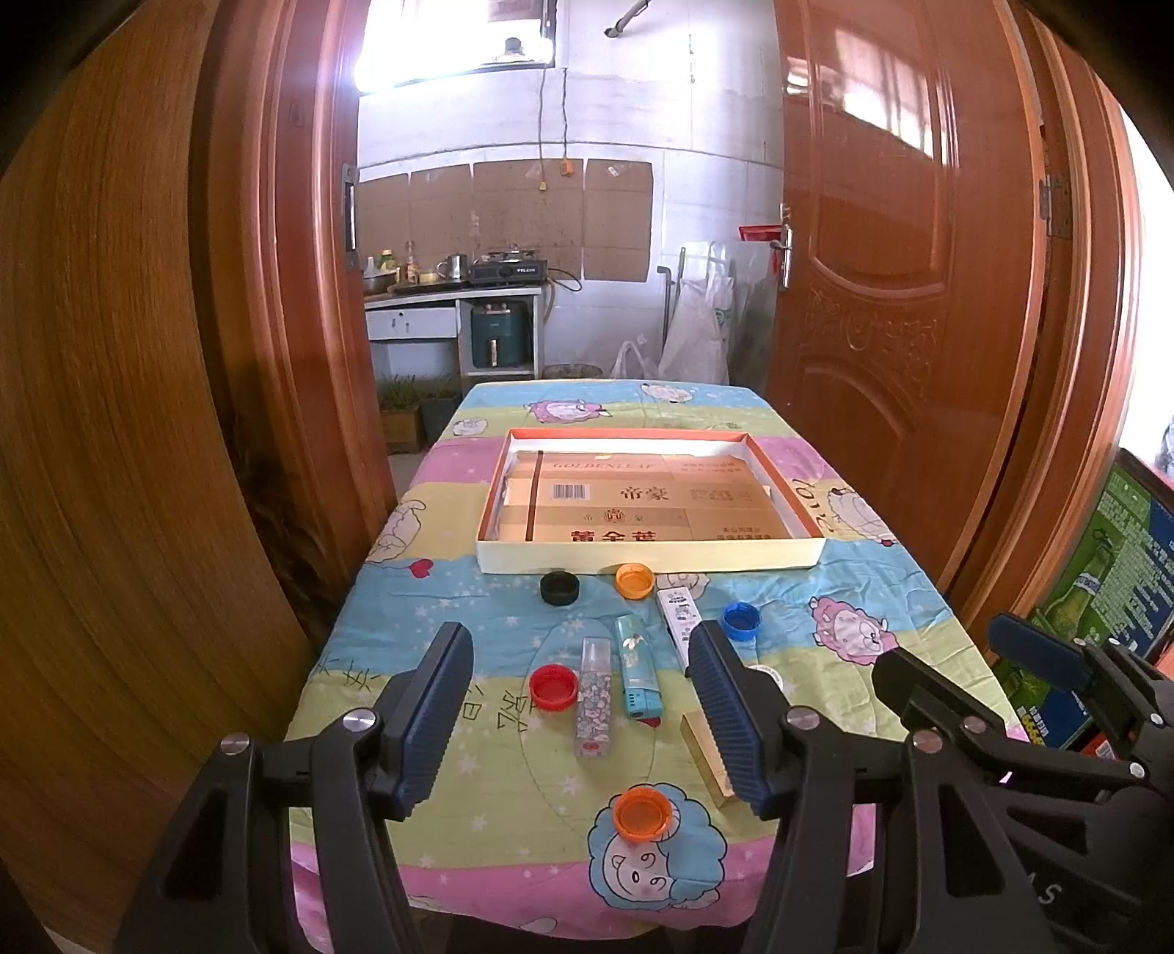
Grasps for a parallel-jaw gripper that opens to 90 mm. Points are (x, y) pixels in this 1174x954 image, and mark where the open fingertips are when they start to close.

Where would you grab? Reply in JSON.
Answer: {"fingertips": [[595, 801], [687, 833]]}

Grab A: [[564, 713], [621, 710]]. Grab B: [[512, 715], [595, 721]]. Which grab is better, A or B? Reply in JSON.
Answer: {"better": "A", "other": "finger_hits_object"}

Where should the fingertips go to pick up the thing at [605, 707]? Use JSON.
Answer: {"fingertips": [[545, 693], [642, 696]]}

